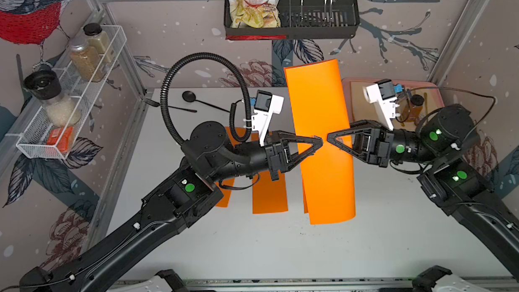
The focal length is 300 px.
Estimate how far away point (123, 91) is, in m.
1.16
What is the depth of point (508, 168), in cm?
88.4
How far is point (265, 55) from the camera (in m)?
1.18
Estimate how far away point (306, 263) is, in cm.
84.5
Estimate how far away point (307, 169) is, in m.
0.56
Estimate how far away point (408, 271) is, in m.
0.82
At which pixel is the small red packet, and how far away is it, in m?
(63, 139), 0.667 m
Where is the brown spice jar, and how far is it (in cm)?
(86, 60), 76.3 cm
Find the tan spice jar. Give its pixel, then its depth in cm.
(97, 37), 81.5 cm
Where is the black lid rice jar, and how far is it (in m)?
(44, 84), 0.650 m
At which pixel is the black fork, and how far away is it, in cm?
(152, 102), 120.0 cm
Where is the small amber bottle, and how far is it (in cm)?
(416, 100), 107.7 cm
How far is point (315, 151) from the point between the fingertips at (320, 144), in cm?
1.6
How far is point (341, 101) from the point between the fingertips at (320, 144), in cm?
8.4
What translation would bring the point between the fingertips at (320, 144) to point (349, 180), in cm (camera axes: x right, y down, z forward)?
5.6, 6.9, 1.3
